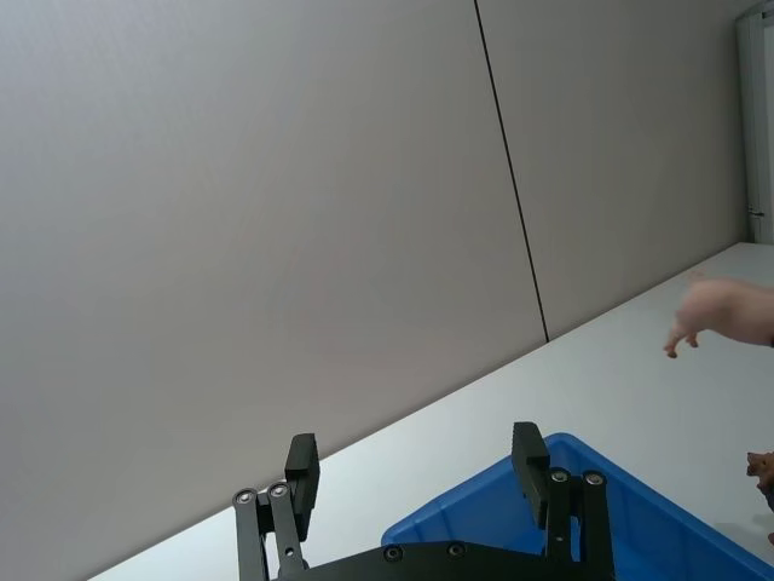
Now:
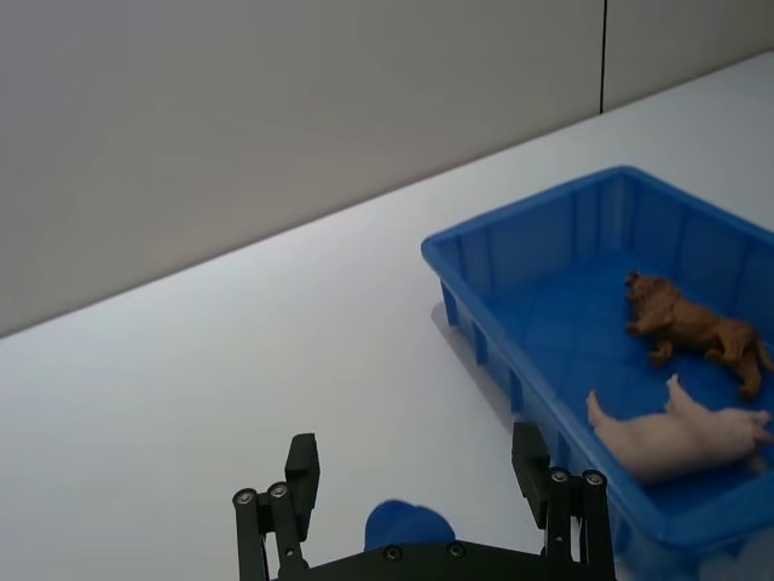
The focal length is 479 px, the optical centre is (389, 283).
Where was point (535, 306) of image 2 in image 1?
out of view
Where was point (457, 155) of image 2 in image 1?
[421, 396]
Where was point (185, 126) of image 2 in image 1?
[162, 408]
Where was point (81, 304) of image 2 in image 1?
out of view
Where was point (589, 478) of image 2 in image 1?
on the gripper
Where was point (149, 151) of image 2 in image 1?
[126, 435]
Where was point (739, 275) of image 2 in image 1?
[684, 559]
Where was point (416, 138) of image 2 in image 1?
[380, 387]
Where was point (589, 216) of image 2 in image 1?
hidden
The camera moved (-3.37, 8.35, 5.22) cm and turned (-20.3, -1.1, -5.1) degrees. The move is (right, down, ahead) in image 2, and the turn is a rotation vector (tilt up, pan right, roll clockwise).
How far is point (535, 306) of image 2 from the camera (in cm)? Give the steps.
Match in image 1: out of view, so can't triangulate
Depth ≈ 36.6 cm
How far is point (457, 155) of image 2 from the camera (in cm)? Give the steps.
Match in image 1: (421, 396)
Lens distortion: small
Without the rotation = (421, 396) rotated by (20.3, 1.1, 5.1) degrees = (427, 227)
Disparity in y = 227 - 155 = 72 px
Pixels from centre = 227 - 283 = -56 px
Depth = (focal length · move down - pixels from centre · move ahead) / disparity = (479 · 8.35 - (-56) · 5.22) / 72 = (3999.65 - (-292.32)) / 72 = 4291.97 / 72 = 59.6 cm
